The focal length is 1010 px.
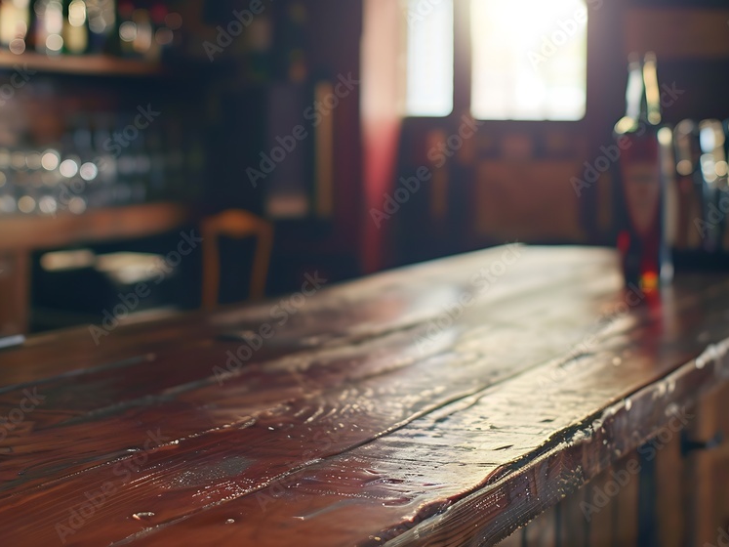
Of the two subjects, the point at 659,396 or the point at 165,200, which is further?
the point at 165,200

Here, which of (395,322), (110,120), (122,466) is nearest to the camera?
(122,466)

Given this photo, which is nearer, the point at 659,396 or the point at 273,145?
the point at 659,396

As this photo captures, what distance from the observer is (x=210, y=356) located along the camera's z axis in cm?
126

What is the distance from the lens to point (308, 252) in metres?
4.72

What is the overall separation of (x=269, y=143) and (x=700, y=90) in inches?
72.2

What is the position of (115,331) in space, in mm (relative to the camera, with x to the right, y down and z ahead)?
(-355, 83, 1444)

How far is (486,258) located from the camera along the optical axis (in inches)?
95.2

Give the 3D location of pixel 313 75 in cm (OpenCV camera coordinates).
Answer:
(-23, -89, 458)

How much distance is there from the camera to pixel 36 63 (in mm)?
3634

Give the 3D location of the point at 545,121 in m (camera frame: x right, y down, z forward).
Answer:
(0.81, -0.68, 4.57)

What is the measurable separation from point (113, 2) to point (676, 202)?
255 centimetres

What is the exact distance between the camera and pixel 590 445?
3.07ft

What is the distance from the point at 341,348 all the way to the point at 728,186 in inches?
53.7

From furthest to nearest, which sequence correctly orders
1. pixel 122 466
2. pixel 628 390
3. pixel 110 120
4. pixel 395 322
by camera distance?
pixel 110 120 → pixel 395 322 → pixel 628 390 → pixel 122 466

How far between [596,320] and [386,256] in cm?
320

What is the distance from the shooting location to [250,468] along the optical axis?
30.2 inches

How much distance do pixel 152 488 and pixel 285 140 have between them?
3.96 metres

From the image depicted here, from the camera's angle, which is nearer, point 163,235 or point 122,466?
point 122,466

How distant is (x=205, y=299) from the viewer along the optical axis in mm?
3587

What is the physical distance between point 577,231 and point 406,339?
333cm

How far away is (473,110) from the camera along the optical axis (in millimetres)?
4725

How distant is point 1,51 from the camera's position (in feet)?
11.4
